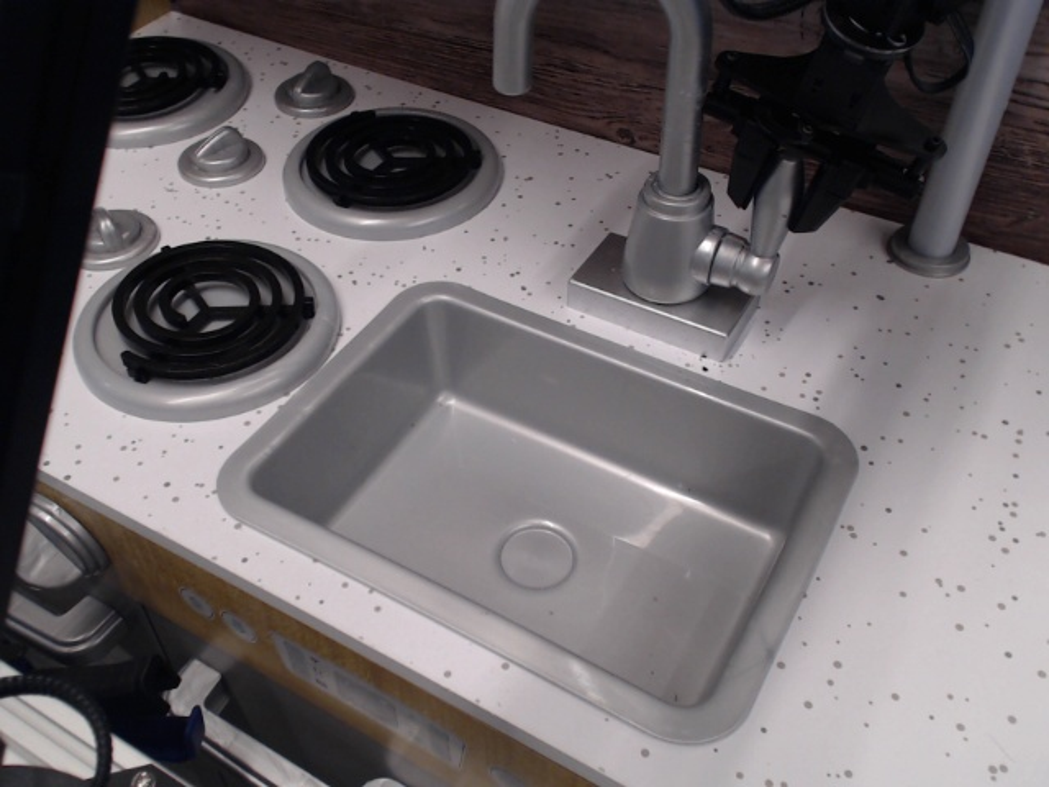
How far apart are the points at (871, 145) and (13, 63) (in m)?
0.377
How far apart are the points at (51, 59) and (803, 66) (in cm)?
36.8
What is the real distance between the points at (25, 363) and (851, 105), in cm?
35.0
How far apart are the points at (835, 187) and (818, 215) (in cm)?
2.0
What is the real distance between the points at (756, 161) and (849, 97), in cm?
5.3
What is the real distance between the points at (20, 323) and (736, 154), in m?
0.362
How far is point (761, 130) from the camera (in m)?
0.432
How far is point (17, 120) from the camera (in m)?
0.128
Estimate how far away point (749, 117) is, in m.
0.433
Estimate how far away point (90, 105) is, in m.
0.134
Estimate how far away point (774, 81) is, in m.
0.425
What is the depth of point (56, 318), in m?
0.148
